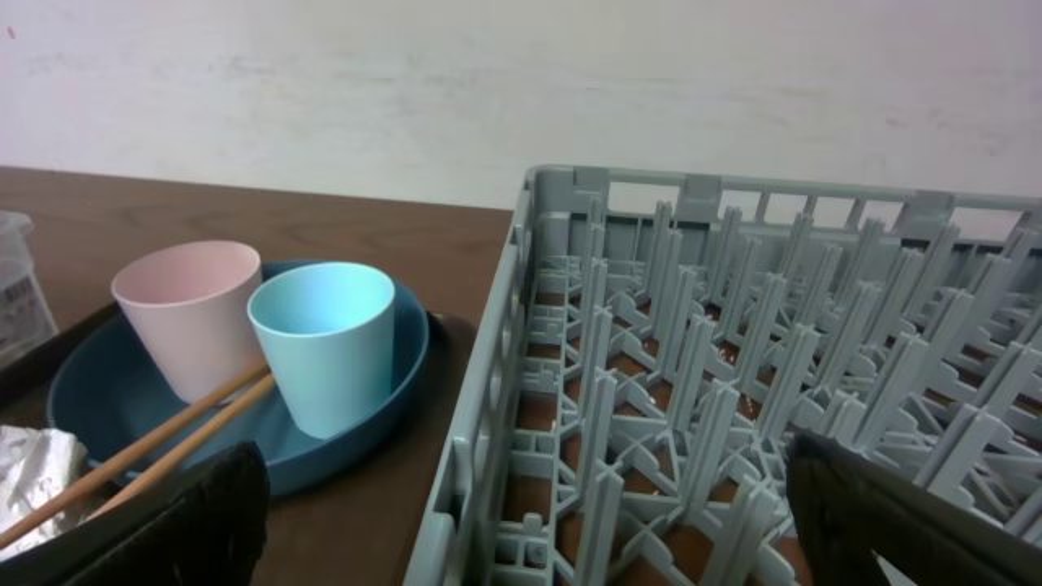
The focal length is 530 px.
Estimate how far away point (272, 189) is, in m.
0.648
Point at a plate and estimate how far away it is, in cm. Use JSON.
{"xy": [114, 399], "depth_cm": 30.6}
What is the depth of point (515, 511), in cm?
27.1
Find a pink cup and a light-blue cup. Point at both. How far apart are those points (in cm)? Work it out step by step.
Pink cup: pixel (197, 347), depth ≈ 29.4 cm
Light-blue cup: pixel (319, 310), depth ≈ 31.4 cm
Difference across the image ≈ 6.5 cm
Depth difference = 31.4 − 29.4 = 2.0 cm
Distance = √(difference across the image² + depth difference²) = √(6.5² + 2.0²) = 6.8 cm
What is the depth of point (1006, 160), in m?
0.507
